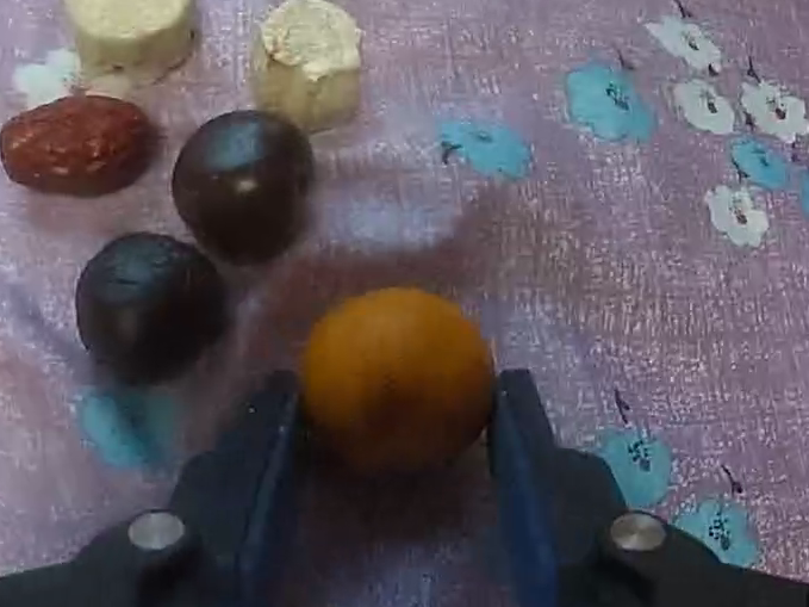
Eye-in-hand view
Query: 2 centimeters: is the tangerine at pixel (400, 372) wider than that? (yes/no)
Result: yes
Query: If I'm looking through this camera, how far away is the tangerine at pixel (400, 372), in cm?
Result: 10.8 centimeters
